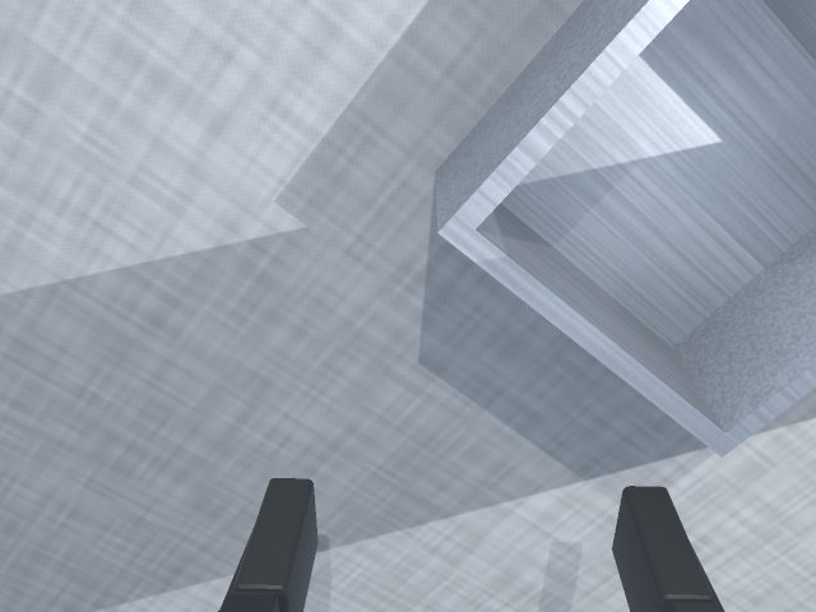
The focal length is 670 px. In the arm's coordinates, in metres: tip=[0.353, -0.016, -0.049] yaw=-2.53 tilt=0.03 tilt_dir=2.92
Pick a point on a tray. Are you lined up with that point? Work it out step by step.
Tray: pixel (722, 194)
Where the gripper would land: (458, 400)
Offset right in the image ≈ 0.066 m
Offset up in the image ≈ 0.068 m
Image right, in the arm's axes = (cos(yaw), sin(yaw)) = (cos(-2.53), sin(-2.53)) = (-0.819, -0.574)
Image up, in the arm's axes = (-sin(yaw), cos(yaw)) = (0.574, -0.819)
Move = offset right * image right + offset up * image up = 0.066 * (-0.819, -0.574) + 0.068 * (0.574, -0.819) = (-0.015, -0.094) m
Goal = tip + move = (0.353, -0.016) + (-0.015, -0.094) = (0.338, -0.110) m
Distance to move = sqrt((-0.015)^2 + (-0.094)^2) = 0.095 m
Lined up (within 0.02 m)? 0.095 >= 0.02, so no
